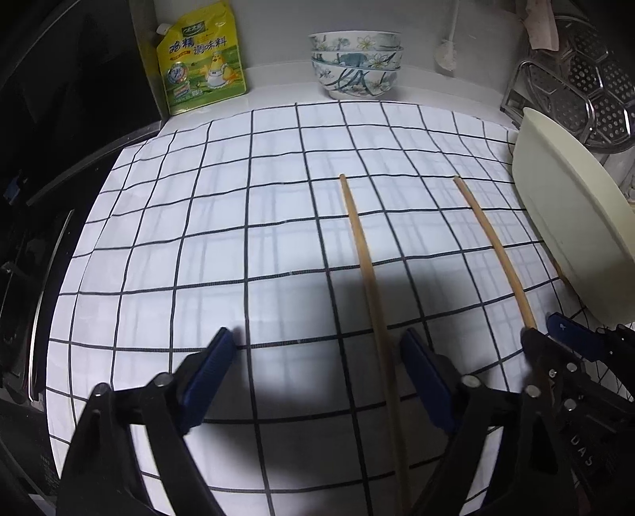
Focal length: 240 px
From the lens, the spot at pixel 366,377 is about 4.3 inches away.
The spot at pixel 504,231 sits 6.3 inches from the camera.
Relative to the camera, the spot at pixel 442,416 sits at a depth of 2.4 inches.
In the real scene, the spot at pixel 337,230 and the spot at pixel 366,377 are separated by 3.6 inches, point to point.
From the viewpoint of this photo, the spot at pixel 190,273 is 5.5 inches away.
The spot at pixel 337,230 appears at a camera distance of 6.1 inches.
